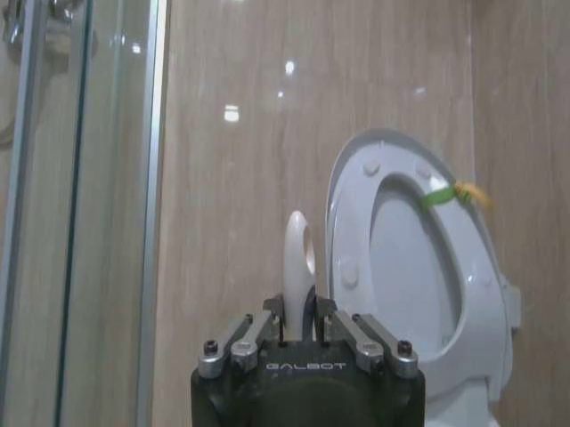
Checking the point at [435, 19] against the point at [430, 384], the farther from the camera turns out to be the point at [435, 19].
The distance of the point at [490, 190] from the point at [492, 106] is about 222 millimetres.
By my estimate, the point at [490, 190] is 997 millimetres from the camera.
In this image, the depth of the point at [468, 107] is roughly 1076 millimetres.
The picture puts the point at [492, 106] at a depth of 1001 millimetres.
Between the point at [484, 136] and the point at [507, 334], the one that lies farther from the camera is the point at [484, 136].
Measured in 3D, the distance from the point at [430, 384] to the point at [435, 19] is 1012 millimetres.
